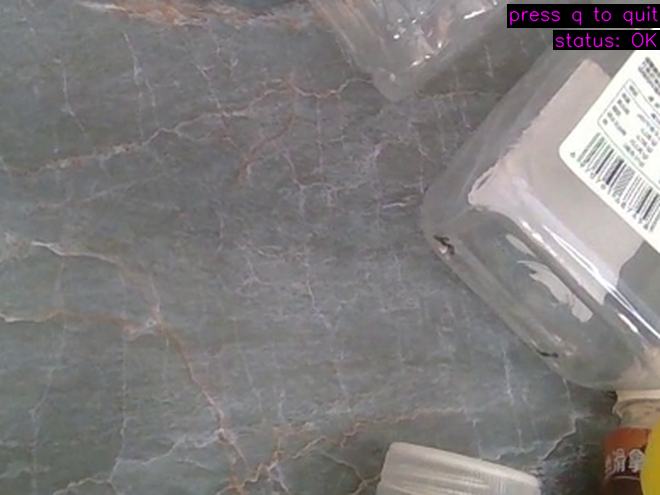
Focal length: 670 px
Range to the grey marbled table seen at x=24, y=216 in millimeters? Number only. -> 185
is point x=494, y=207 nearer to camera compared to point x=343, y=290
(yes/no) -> Yes.
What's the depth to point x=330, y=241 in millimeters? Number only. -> 213
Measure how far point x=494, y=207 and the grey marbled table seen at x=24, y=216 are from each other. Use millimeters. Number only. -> 131
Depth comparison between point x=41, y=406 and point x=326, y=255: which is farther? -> point x=326, y=255
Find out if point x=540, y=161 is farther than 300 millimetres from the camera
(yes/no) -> No.
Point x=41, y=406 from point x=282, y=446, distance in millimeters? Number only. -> 67
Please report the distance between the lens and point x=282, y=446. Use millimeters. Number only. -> 195
